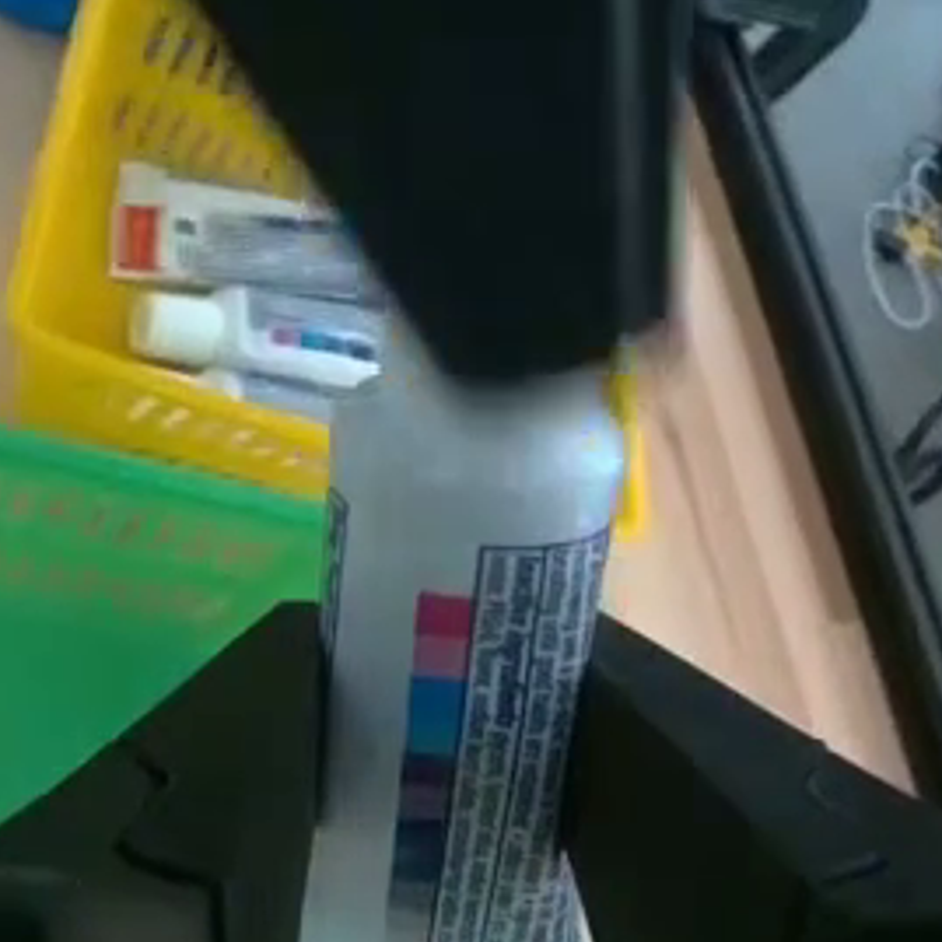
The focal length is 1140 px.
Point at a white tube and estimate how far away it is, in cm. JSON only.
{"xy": [481, 688], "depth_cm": 8.5}
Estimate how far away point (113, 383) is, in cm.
22.0
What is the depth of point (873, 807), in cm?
6.7
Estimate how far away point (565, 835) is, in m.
0.093
